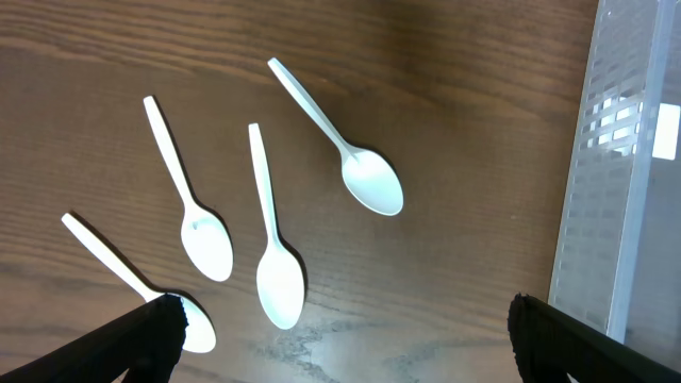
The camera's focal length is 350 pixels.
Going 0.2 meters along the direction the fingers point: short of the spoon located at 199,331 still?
Nope.
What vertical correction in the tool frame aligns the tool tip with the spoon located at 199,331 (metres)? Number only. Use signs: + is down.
0.155
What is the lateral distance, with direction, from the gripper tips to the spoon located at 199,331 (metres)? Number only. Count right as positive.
-0.118
